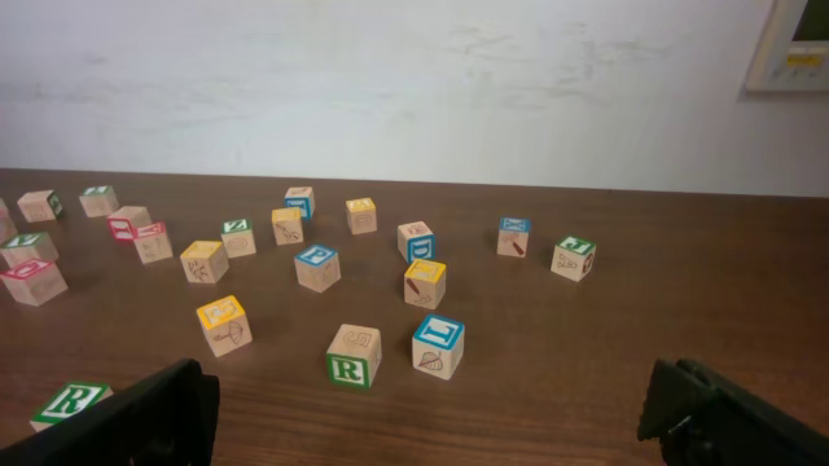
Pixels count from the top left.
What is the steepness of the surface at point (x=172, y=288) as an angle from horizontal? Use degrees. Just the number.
0
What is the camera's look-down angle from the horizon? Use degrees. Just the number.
30
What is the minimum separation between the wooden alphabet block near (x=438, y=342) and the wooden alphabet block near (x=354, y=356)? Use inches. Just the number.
1
